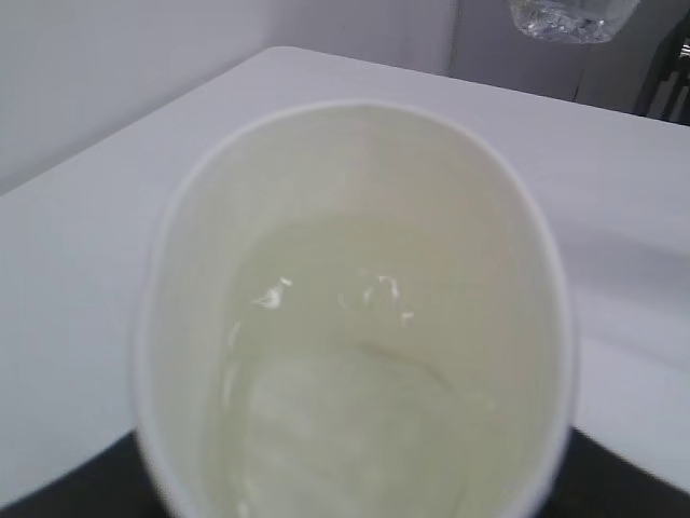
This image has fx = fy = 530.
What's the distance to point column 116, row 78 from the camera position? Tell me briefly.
54.2 cm from the camera.

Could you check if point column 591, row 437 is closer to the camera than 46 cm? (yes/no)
Yes.

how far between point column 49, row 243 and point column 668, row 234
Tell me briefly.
Around 49.9 cm.

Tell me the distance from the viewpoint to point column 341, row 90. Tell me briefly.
Roughly 64.3 cm from the viewpoint.

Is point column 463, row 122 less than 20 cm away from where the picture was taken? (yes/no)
No.

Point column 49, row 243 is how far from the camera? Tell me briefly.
Somewhere near 42.2 cm.

